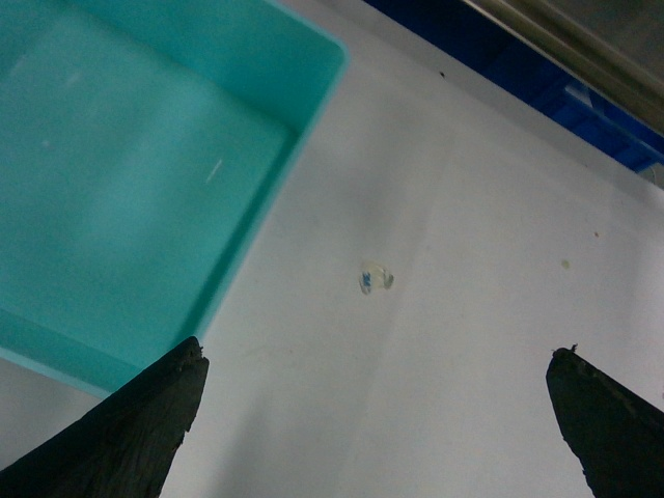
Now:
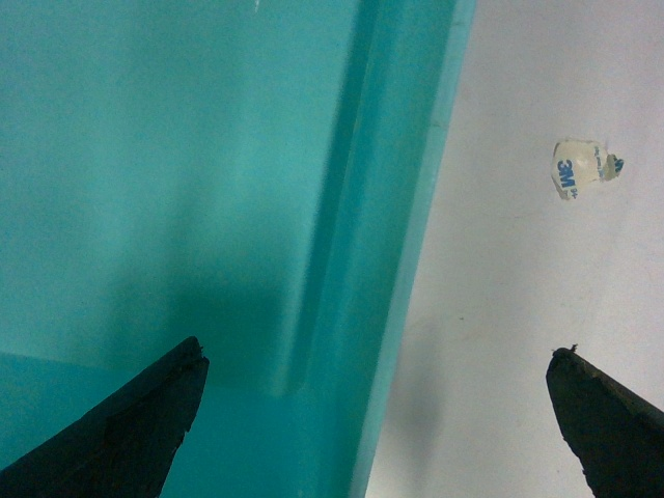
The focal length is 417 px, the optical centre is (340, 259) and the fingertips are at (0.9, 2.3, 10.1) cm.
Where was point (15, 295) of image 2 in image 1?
out of view
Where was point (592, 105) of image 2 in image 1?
[383, 246]
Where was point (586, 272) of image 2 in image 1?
[373, 341]
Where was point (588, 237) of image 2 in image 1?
[375, 319]
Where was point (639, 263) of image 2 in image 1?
[403, 342]
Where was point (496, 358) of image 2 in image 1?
[310, 385]
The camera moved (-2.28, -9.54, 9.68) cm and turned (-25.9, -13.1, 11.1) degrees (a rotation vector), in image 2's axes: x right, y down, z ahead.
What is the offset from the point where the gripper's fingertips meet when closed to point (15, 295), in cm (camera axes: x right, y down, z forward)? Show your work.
Same point in image 1: out of view, so can't triangulate
Estimated depth ~ 17.5 cm
Right of the camera ~ -13.8 cm
Down from the camera ~ 1.5 cm
From the fingertips = (right, down, depth) - fingertips = (-13.8, 1.5, 17.5) - (0.9, 2.3, 10.1) = (-14.7, -0.8, 7.4) cm
Is that point where the fingertips would close? no
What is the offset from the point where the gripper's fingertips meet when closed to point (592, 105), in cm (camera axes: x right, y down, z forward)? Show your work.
Same point in image 1: (383, 246)
Lens distortion: small
Corrected for the turn = (383, 246) rotated by (25.9, 13.1, -11.1) degrees = (473, 13)
Disparity in x = 473 - 592 = -119 px
Pixels from centre = 473 - 340 = 133 px
Depth = (focal length * move right - pixels from centre * move ahead) / disparity = (417 * (-2.28) - 133 * 9.68) / (-119) = (-950.76 - 1287.44) / (-119) = -2238.2 / (-119) = 18.8 cm
Right of the camera ~ 11.5 cm
Down from the camera ~ -7.0 cm
From the fingertips = (right, down, depth) - fingertips = (11.5, -7.0, 18.8) - (0.9, 2.3, 10.1) = (10.6, -9.3, 8.7) cm
Is that point where the fingertips would close? no
